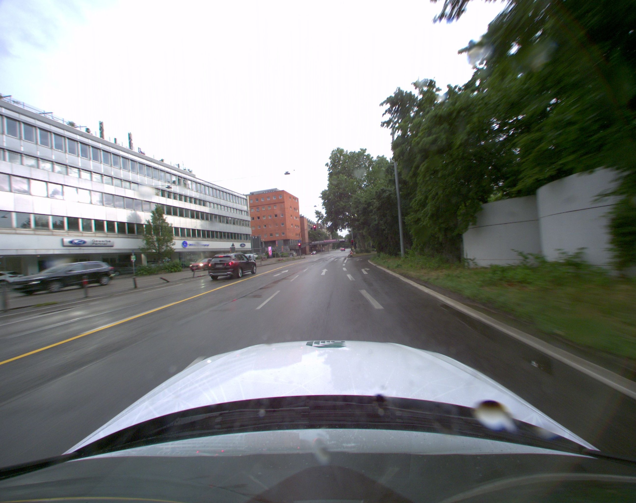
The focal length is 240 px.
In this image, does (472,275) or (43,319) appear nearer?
(43,319)

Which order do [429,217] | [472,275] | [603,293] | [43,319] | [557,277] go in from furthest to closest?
[429,217] → [472,275] → [43,319] → [557,277] → [603,293]

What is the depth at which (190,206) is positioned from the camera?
142 ft

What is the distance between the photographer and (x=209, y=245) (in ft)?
155

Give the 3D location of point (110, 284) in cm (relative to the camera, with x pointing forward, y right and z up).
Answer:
(1655, -1475, -237)

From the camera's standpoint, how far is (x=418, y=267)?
14.5m

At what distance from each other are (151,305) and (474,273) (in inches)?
453

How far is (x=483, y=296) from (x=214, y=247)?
50.1m

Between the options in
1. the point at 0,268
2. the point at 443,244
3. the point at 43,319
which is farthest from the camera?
the point at 0,268

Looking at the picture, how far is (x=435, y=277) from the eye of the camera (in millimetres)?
9631

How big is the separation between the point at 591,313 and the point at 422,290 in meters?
4.64

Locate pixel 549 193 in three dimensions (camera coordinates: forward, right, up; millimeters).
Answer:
(7538, 7194, 1762)

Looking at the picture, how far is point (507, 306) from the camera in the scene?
5.22 meters

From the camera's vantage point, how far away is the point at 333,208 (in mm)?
55853

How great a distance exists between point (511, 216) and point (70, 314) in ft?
51.8

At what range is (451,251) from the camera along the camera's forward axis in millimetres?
16850

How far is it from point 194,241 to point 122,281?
26662 millimetres

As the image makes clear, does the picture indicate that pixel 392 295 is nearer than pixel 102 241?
Yes

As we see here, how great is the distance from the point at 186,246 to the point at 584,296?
4703 centimetres

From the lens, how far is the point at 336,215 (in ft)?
185

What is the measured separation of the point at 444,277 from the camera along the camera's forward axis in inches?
364

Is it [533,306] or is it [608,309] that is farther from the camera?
[533,306]

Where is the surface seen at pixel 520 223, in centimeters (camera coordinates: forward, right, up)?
(969, 804, 107)
